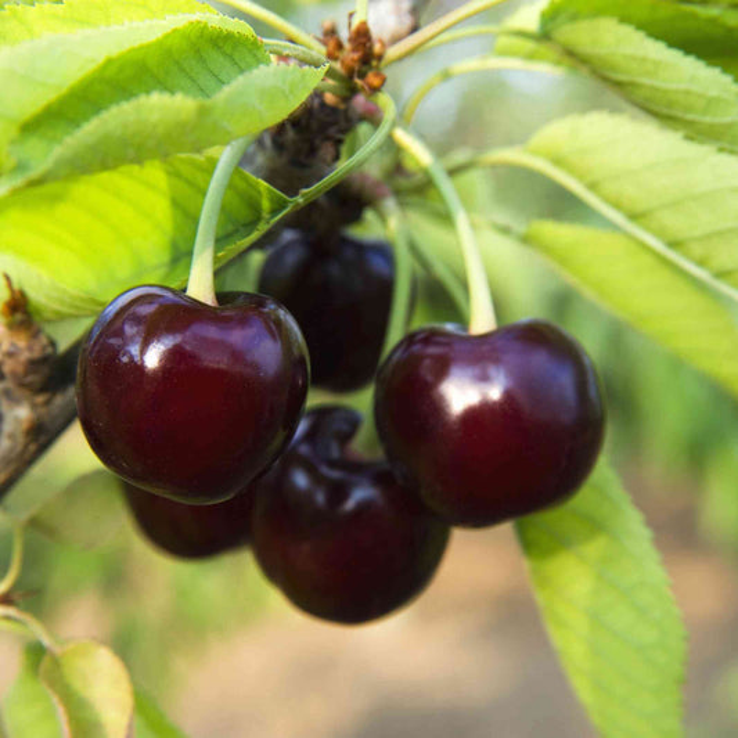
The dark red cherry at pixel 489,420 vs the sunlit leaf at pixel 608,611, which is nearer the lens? The dark red cherry
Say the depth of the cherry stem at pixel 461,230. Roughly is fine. About 160 mm
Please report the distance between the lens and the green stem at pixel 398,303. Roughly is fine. About 173 mm
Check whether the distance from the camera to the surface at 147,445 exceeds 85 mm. Yes
